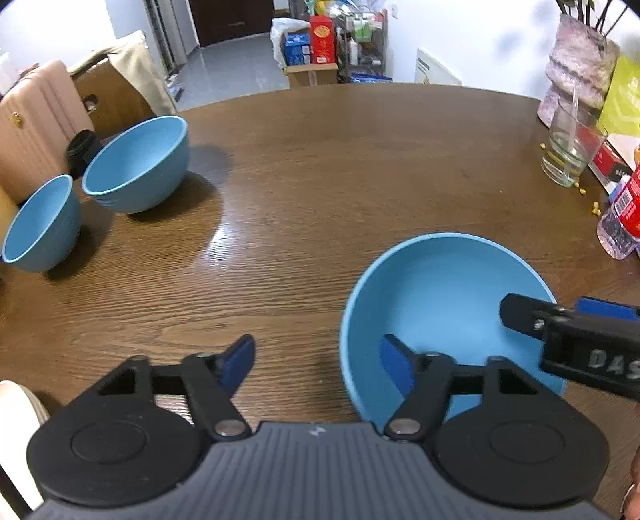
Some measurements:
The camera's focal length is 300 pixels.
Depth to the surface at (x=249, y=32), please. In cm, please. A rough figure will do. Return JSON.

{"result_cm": 326}

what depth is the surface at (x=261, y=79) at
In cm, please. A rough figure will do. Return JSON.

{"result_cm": 227}

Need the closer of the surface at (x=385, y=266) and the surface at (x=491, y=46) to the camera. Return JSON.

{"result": "surface at (x=385, y=266)"}

